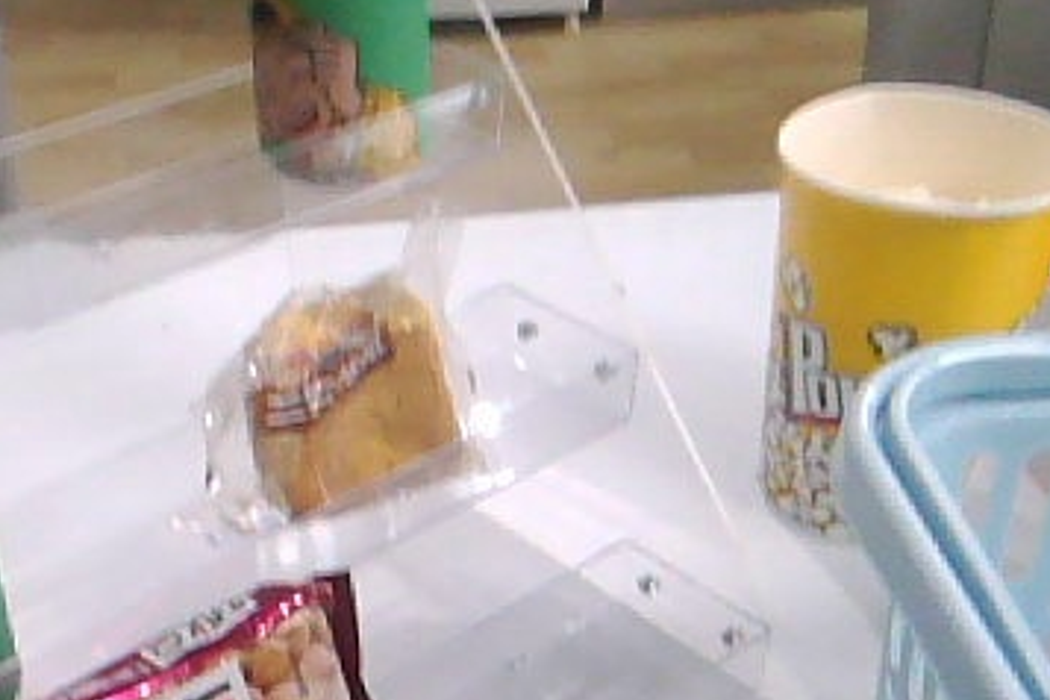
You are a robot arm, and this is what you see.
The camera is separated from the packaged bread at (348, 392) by 19.2 in.
